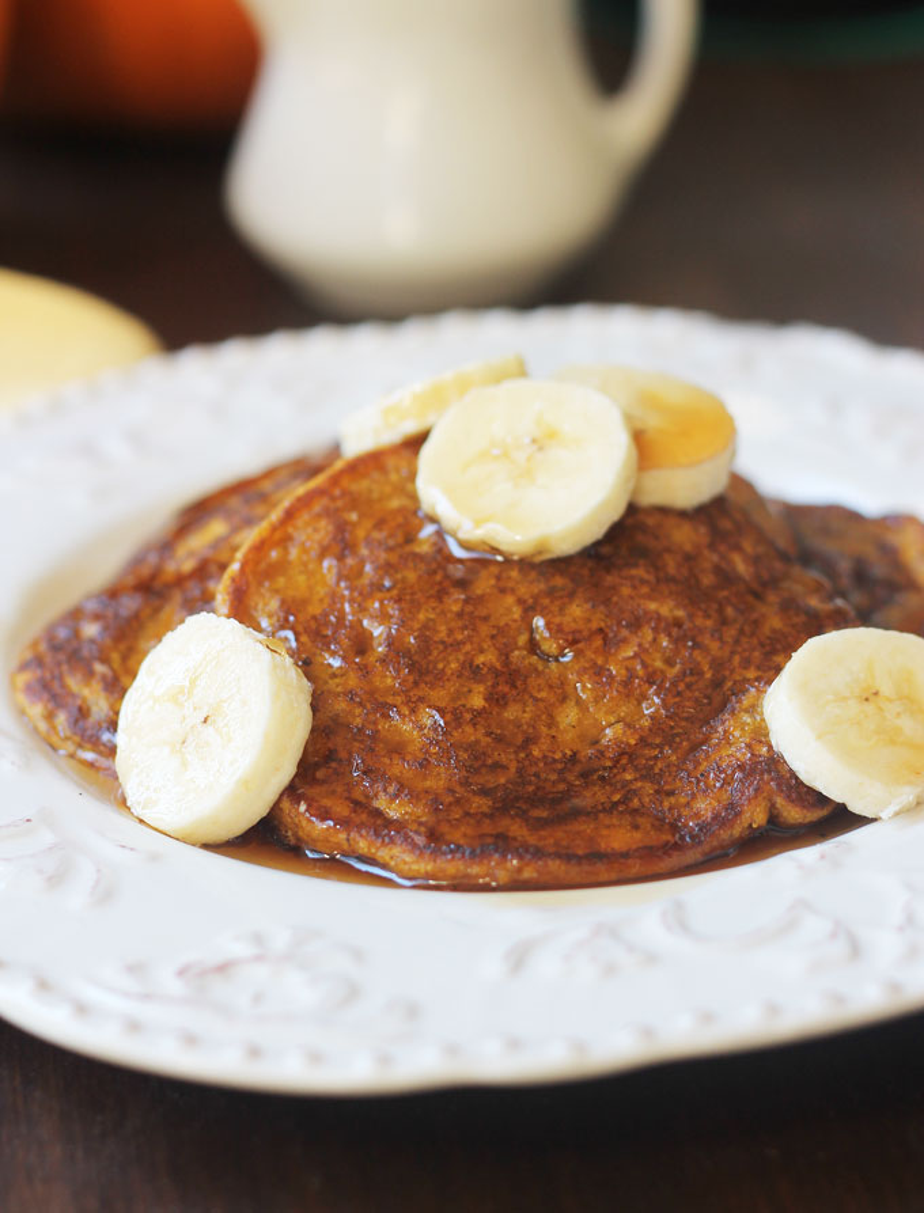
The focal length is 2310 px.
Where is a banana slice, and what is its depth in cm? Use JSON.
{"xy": [211, 731], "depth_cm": 31.6}
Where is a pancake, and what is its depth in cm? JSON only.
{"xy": [526, 688], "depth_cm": 33.0}
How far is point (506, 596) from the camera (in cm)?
33.5
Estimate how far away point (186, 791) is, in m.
0.317
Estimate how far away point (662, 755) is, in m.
0.328
